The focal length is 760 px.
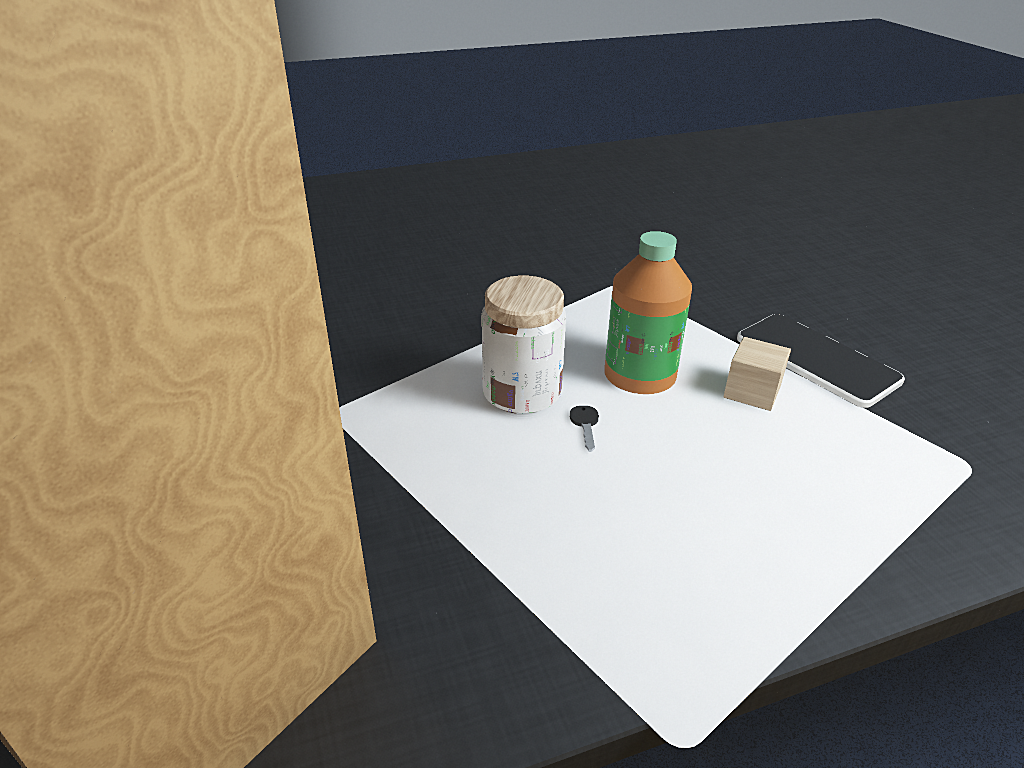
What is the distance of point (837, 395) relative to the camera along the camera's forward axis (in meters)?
0.687

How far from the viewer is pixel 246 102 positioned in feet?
0.871

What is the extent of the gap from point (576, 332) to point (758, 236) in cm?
33.8

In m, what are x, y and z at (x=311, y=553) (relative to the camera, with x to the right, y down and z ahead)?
(-0.104, 0.088, 0.390)

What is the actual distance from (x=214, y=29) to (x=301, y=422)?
16.8cm

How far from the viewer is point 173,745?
14.14 inches

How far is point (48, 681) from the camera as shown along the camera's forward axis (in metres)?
0.288

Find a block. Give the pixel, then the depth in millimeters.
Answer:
[756,373], 654 millimeters

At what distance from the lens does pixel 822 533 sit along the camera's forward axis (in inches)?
21.77

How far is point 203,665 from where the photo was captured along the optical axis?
1.166 feet

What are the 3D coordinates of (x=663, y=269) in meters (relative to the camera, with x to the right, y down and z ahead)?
(0.127, -0.096, 0.631)

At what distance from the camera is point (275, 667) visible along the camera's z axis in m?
0.401

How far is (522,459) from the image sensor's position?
2.016ft

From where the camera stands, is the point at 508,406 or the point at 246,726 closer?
the point at 246,726

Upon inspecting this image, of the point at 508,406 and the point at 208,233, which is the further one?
the point at 508,406

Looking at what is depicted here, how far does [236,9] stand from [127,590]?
0.223m

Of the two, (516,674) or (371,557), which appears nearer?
(516,674)

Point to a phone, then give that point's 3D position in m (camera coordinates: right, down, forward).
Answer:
(827,361), at (0.300, -0.021, 0.718)

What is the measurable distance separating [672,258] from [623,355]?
3.73 inches
